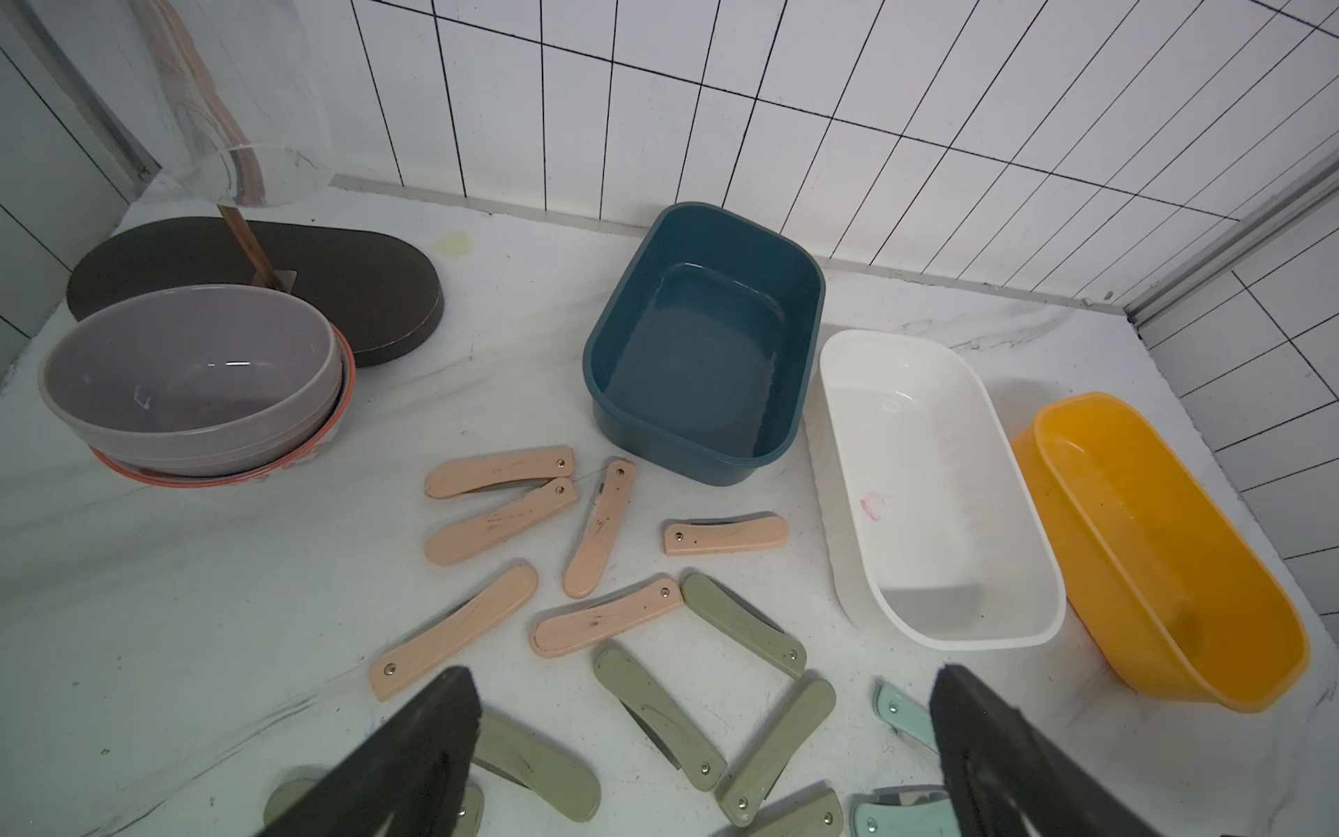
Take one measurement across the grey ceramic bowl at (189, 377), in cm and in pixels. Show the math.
Actual size ~ 11.1 cm
Edges: (185, 286), (211, 485)
Size in pixels = sqrt((211 - 185)**2 + (485 - 286)**2) = 201 px
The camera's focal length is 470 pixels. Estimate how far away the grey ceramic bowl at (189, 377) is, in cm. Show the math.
Distance from the camera = focal length * actual size / size in pixels = 470 * 11.1 / 201 = 26.0 cm
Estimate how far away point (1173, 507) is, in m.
0.446
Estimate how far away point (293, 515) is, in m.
0.293
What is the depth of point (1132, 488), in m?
0.472
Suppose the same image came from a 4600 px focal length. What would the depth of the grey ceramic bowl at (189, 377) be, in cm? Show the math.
Distance from the camera = focal length * actual size / size in pixels = 4600 * 11.1 / 201 = 254.0 cm
